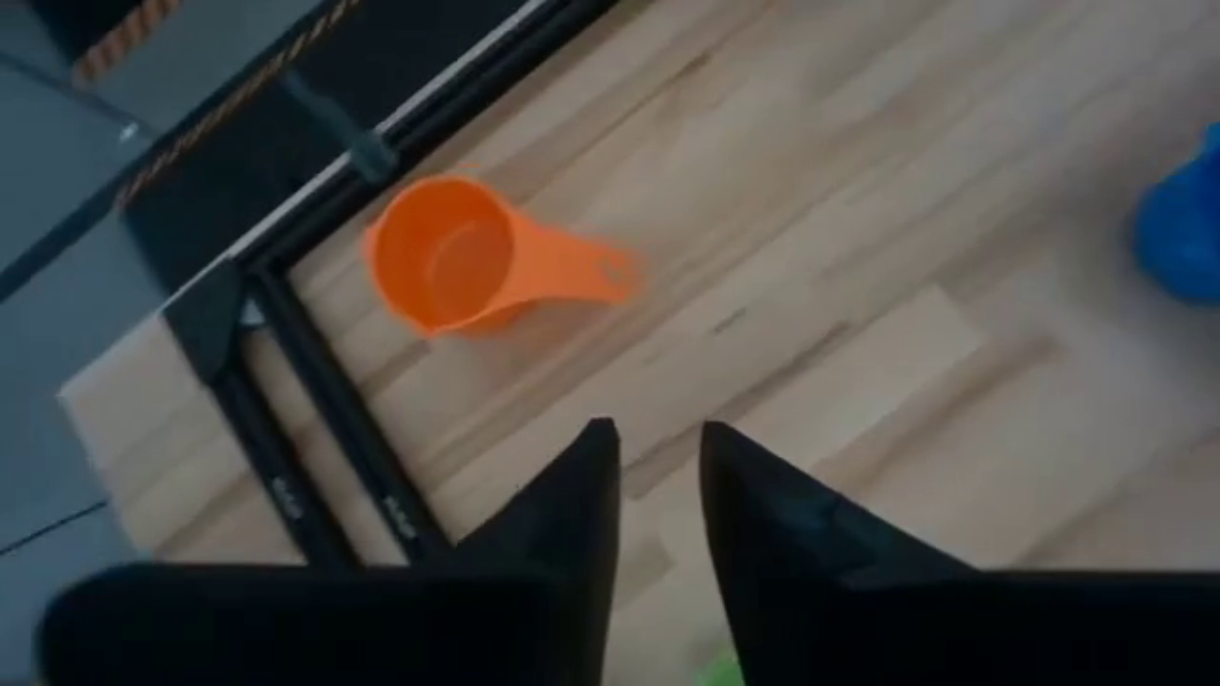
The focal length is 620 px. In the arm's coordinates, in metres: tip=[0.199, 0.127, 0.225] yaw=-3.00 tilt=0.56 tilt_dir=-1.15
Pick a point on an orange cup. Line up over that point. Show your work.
Orange cup: at (477, 256)
Where the gripper would land: (707, 461)
Error right in the image ≈ -0.134 m
Error up in the image ≈ 0.122 m
Image right, in the arm's axes = (cos(yaw), sin(yaw)) = (cos(-3.00), sin(-3.00)) = (-0.990, -0.141)
Image up, in the arm's axes = (-sin(yaw), cos(yaw)) = (0.141, -0.990)
Move = error right × image right + error up × image up = -0.134 × (-0.990, -0.141) + 0.122 × (0.141, -0.990) = (0.150, -0.102) m
Target = tip + move = (0.199, 0.127) + (0.150, -0.102) = (0.349, 0.025) m
Length of the move = √(0.150² + (-0.102)²) = 0.181 m
Lined up to begin with (within 0.02 m)? 0.181 ≥ 0.02, so no
